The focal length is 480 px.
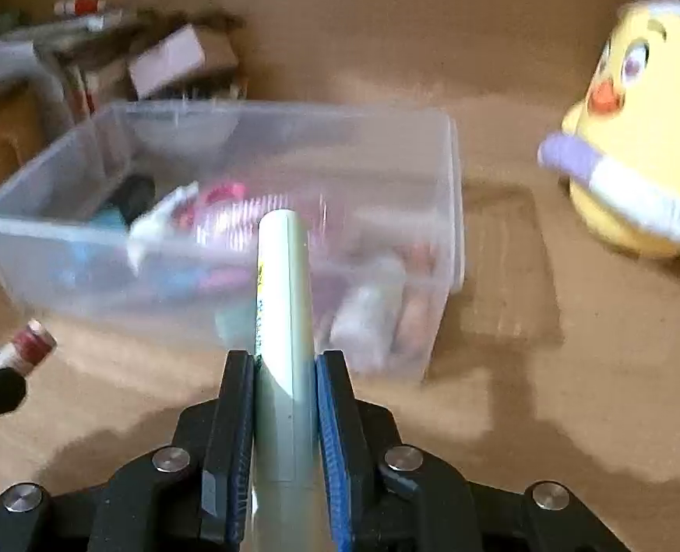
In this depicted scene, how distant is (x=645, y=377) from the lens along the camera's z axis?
22.7 centimetres

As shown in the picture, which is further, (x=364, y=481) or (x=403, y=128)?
(x=403, y=128)

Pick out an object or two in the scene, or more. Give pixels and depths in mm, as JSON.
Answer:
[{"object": "pale green tube", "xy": [285, 293], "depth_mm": 128}, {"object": "red-capped tube", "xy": [28, 348], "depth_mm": 147}, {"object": "bin", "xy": [452, 200], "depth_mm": 223}]

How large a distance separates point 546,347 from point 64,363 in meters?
0.269

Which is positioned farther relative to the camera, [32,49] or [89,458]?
[32,49]

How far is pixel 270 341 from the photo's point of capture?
0.392 feet

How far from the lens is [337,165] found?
0.330 meters

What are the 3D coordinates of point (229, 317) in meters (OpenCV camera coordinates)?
(-0.052, 0.020, 0.224)

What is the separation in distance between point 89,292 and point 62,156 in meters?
0.110

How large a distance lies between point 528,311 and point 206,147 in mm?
251

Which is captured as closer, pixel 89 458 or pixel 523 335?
pixel 89 458

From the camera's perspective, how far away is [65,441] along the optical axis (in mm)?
199

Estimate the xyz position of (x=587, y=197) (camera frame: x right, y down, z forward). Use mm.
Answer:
(165, -49, 284)

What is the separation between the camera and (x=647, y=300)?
0.272m

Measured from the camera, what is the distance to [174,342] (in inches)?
9.89

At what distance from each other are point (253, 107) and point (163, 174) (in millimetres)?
105

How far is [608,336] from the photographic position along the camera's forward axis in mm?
251

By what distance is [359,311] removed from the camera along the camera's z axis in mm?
202
